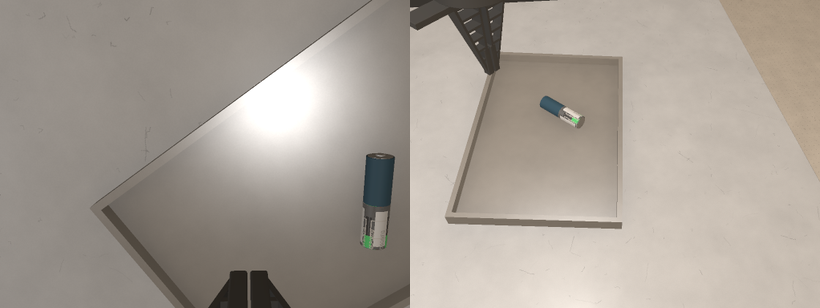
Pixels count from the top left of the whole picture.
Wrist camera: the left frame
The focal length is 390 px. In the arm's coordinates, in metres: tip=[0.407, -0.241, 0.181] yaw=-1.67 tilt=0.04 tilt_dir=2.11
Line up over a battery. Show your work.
Battery: pixel (376, 200)
Where the gripper would land: (253, 181)
Gap right in the image ≈ 0.083 m
Gap up in the image ≈ -0.008 m
Image right, in the arm's axes = (cos(yaw), sin(yaw)) = (cos(-1.67), sin(-1.67)) = (-0.099, -0.995)
Image up, in the arm's axes = (-sin(yaw), cos(yaw)) = (0.995, -0.099)
Move = gap right * image right + gap up * image up = 0.083 * (-0.099, -0.995) + (-0.008) * (0.995, -0.099) = (-0.016, -0.082) m
Target = tip + move = (0.407, -0.241) + (-0.016, -0.082) = (0.391, -0.323) m
Distance to move = sqrt((-0.016)^2 + (-0.082)^2) = 0.084 m
Lined up before the move (within 0.02 m)? 0.084 >= 0.02, so no
